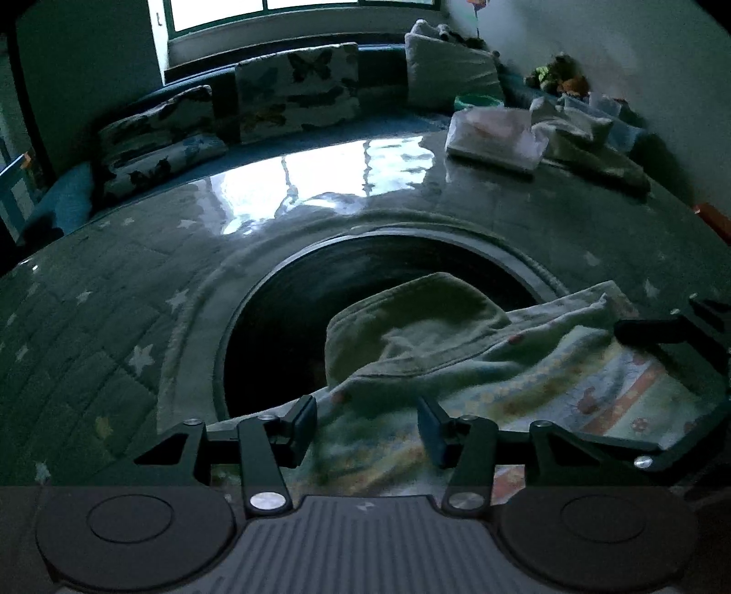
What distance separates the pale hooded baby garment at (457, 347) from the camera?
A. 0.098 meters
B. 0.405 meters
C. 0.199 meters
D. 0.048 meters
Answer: C
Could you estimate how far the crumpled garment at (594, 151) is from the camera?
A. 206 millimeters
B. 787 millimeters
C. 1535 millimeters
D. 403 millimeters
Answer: D
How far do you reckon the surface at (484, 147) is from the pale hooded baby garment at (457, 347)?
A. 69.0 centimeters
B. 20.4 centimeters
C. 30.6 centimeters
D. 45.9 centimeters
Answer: C
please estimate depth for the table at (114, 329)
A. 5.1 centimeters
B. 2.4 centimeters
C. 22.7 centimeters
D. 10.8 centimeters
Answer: C
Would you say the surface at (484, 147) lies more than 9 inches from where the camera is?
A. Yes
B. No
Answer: A
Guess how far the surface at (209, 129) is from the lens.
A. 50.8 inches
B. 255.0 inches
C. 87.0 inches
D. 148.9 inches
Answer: A
